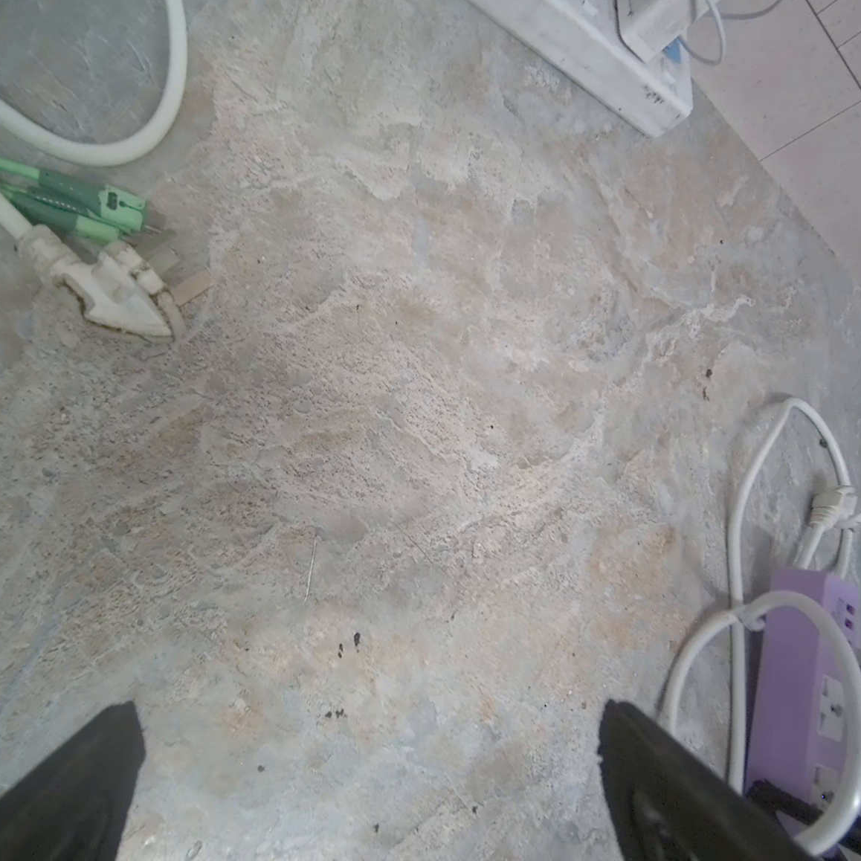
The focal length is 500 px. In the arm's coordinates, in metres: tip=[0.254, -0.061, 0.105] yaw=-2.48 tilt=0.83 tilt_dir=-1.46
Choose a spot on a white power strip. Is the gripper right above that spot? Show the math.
White power strip: pixel (659, 1)
Spot straight below the gripper: (224, 651)
Gap right in the image ~ 0.219 m
Gap up in the image ~ 0.332 m
Image right, in the arm's axes = (cos(yaw), sin(yaw)) = (cos(-2.48), sin(-2.48)) = (-0.789, -0.614)
Image up, in the arm's axes = (-sin(yaw), cos(yaw)) = (0.614, -0.789)
Move = gap right * image right + gap up * image up = 0.219 * (-0.789, -0.614) + 0.332 * (0.614, -0.789) = (0.031, -0.396) m
Target = tip + move = (0.254, -0.061) + (0.031, -0.396) = (0.285, -0.457) m
Length of the move = sqrt(0.031**2 + (-0.396)**2) = 0.397 m
Lined up (within 0.02 m)? 0.397 >= 0.02, so no
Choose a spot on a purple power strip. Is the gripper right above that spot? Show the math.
Purple power strip: pixel (798, 714)
Spot straight below the gripper: (224, 651)
Gap right in the image ~ 0.365 m
Gap up in the image ~ -0.064 m
Image right, in the arm's axes = (cos(yaw), sin(yaw)) = (cos(-2.48), sin(-2.48)) = (-0.789, -0.614)
Image up, in the arm's axes = (-sin(yaw), cos(yaw)) = (0.614, -0.789)
Move = gap right * image right + gap up * image up = 0.365 * (-0.789, -0.614) + (-0.064) * (0.614, -0.789) = (-0.327, -0.174) m
Target = tip + move = (0.254, -0.061) + (-0.327, -0.174) = (-0.073, -0.235) m
Length of the move = sqrt((-0.327)**2 + (-0.174)**2) = 0.370 m
Lined up (within 0.02 m)? 0.370 >= 0.02, so no
